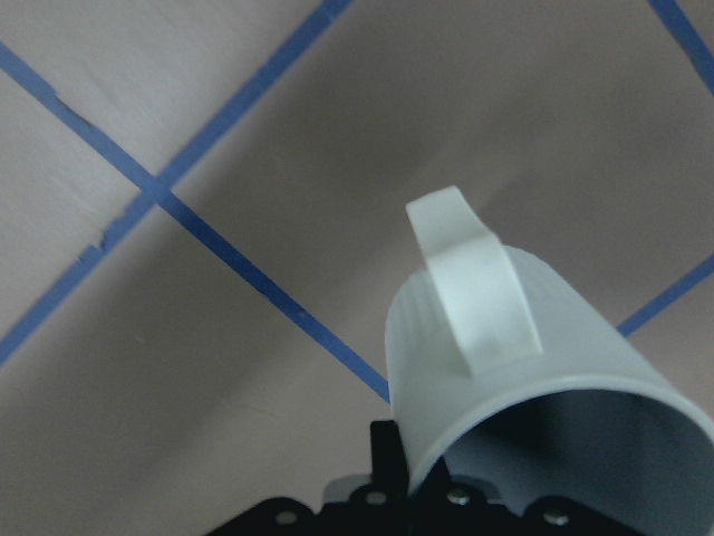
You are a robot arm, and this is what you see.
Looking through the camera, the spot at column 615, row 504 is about 159 millimetres away.
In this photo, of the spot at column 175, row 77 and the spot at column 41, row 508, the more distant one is the spot at column 41, row 508.
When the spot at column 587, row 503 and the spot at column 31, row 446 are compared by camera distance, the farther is the spot at column 31, row 446.
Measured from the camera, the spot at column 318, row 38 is 241 millimetres away.
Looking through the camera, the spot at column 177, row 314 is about 287 millimetres away.
